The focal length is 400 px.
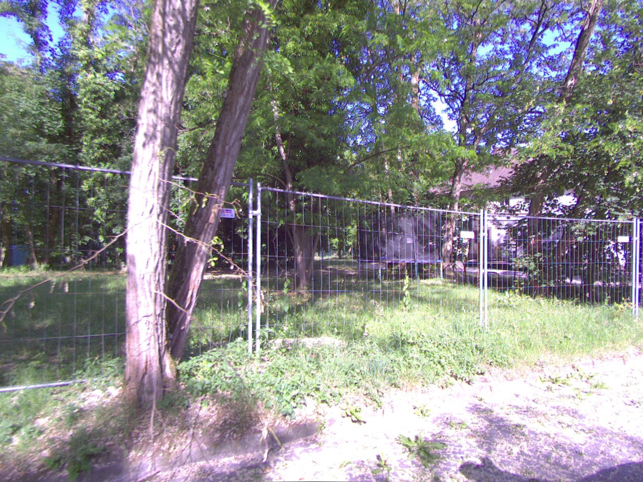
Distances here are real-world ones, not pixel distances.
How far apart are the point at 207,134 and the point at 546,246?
32.0ft

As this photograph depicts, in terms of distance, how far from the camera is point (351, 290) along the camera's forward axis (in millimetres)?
11284

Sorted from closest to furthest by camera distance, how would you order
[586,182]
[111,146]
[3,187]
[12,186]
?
[586,182] < [3,187] < [12,186] < [111,146]

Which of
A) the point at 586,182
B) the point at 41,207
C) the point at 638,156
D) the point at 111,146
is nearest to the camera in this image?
the point at 638,156

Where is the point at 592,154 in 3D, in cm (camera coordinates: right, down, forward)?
(568, -175, 840)

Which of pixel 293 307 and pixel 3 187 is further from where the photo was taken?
pixel 3 187

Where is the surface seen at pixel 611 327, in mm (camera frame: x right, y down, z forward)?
(4495, 1284, 6194)

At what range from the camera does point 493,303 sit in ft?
29.3

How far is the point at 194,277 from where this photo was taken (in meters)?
3.51

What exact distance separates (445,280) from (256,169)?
7.86 m

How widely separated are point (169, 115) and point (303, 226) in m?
8.05

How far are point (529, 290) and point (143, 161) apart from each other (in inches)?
419

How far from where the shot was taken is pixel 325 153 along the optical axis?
36.0 feet

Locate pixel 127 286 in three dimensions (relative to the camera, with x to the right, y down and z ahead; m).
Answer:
(-1.40, 0.31, 2.81)

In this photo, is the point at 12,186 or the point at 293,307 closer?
the point at 293,307

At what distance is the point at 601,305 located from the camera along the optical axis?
822 centimetres

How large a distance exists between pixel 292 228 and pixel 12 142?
13.1m

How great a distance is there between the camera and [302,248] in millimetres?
11734

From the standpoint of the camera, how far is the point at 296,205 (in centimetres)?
1114

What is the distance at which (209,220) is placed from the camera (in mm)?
3480

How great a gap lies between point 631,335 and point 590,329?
1.96 feet

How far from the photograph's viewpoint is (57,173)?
21319mm

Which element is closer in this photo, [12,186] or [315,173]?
[315,173]
